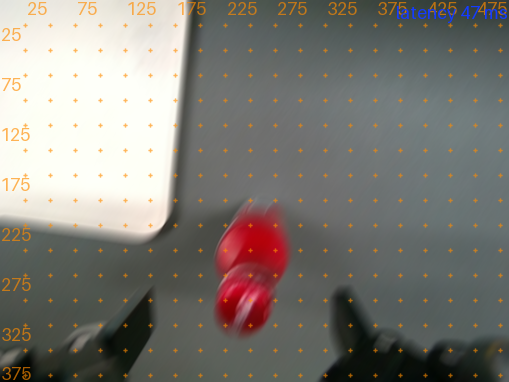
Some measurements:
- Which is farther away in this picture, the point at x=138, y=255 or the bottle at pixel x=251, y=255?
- the point at x=138, y=255
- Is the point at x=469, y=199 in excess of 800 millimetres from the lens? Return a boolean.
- false
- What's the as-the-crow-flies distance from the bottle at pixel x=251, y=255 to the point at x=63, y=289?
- 277 millimetres
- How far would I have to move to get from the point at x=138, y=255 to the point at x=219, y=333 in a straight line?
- 128 millimetres
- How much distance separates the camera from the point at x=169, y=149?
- 321 millimetres
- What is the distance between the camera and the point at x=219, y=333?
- 347 millimetres
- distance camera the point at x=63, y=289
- 342 millimetres
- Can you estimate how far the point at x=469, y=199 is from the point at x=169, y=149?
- 325 millimetres
